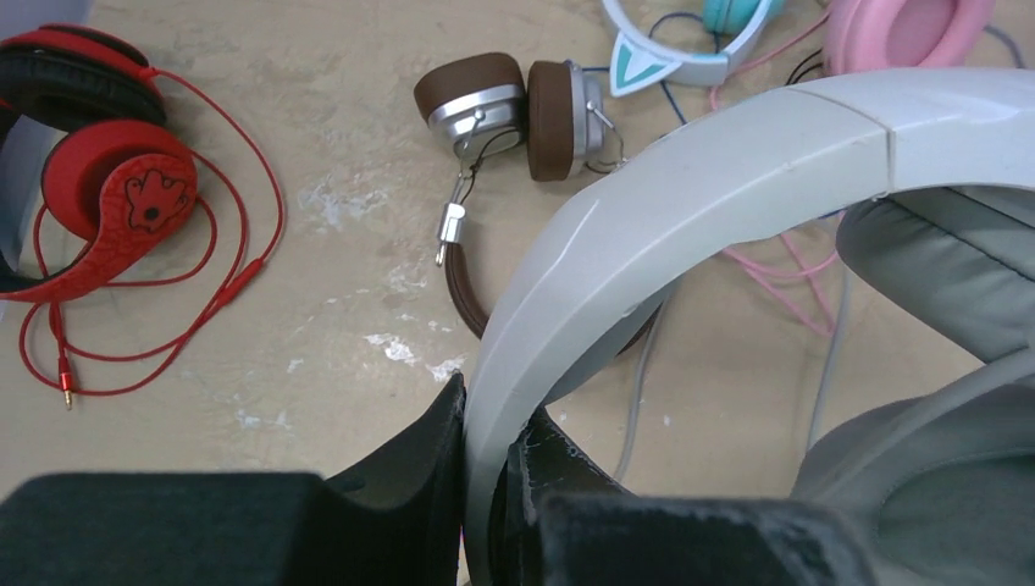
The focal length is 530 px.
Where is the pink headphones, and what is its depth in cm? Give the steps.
Pixel: (885, 33)
Edges: (825, 37), (977, 37)
Apparent span = 977 - 825 = 152 px
True span ≈ 10.4 cm
Depth = focal length × true span / apparent span = 530 × 10.4 / 152 = 36.3 cm
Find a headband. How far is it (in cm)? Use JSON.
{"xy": [914, 128], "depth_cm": 6.9}
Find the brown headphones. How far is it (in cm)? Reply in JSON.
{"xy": [483, 115], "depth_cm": 33.1}
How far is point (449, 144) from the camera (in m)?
0.348
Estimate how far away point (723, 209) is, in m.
0.073
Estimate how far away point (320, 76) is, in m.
0.406
